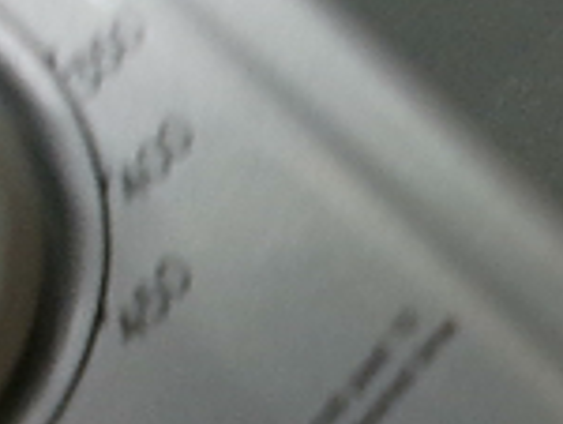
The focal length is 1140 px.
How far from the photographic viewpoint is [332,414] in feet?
0.271

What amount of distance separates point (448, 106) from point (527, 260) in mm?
273

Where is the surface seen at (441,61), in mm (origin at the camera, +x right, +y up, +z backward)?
(49, 46, -350)

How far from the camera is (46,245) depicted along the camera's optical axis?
3.29 inches

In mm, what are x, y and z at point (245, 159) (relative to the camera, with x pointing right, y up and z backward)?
(-3, 4, -84)

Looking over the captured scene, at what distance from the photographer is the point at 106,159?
3.31 inches

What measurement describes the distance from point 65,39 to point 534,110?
27.8 centimetres

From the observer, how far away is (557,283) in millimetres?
84

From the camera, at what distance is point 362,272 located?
0.272 ft

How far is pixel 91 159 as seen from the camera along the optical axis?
0.084 m

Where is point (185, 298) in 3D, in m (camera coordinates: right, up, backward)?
(-0.007, -0.006, -0.083)

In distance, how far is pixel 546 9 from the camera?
1.120ft

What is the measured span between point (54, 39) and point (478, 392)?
0.040 metres

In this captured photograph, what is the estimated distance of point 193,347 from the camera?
8.3cm

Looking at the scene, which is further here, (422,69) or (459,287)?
(422,69)

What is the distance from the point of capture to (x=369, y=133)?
84 mm

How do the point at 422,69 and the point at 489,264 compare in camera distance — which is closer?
the point at 489,264

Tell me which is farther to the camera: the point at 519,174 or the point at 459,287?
the point at 519,174

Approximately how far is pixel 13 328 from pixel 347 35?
32 millimetres
